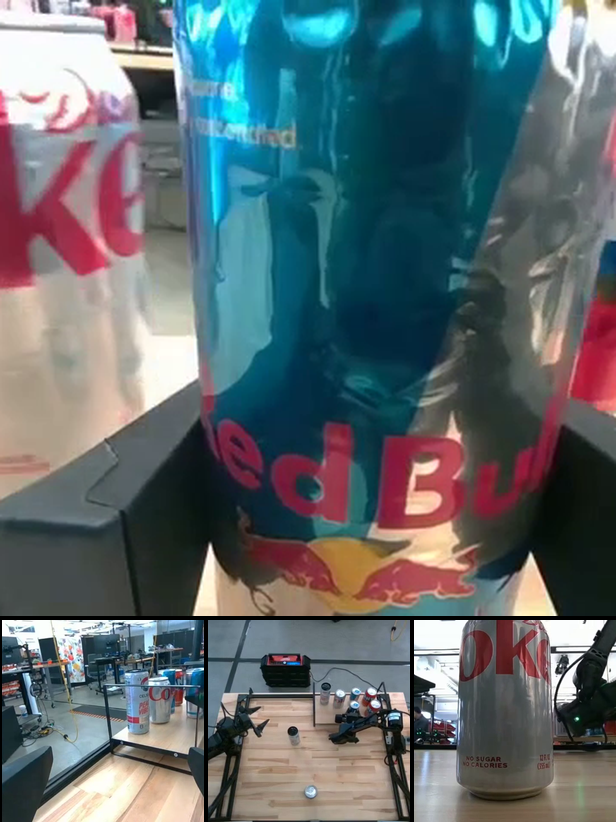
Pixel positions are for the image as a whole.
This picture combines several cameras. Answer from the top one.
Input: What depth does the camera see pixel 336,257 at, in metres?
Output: roughly 0.055 m
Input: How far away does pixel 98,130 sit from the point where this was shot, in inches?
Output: roughly 4.7 in
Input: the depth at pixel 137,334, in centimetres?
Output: roughly 15.2 cm
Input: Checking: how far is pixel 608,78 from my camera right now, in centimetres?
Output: roughly 5.1 cm
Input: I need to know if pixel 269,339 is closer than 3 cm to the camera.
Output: no
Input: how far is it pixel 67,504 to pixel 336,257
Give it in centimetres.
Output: roughly 3.8 cm
